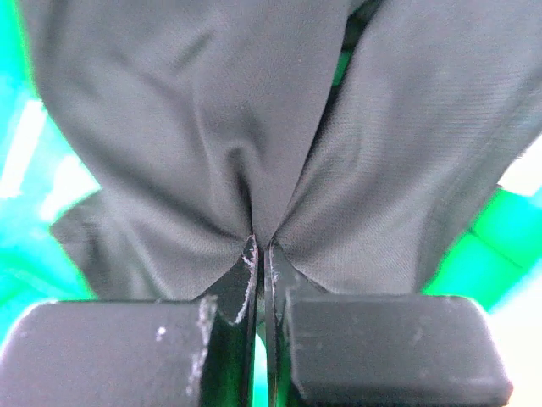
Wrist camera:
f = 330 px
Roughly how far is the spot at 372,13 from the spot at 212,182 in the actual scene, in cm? 9.4 cm.
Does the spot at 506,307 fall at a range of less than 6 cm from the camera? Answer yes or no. No.
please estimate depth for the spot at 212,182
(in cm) 14.6 cm.
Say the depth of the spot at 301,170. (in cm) 13.9 cm.
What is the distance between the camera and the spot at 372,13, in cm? 13.1 cm.
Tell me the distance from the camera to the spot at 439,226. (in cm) 15.0 cm.
